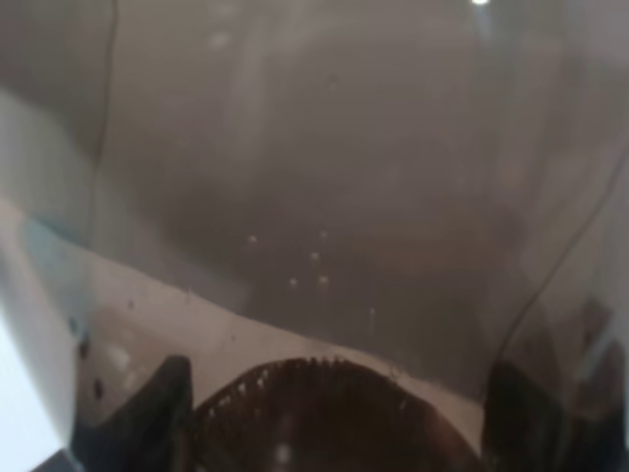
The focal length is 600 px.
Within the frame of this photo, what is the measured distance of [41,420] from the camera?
279 millimetres
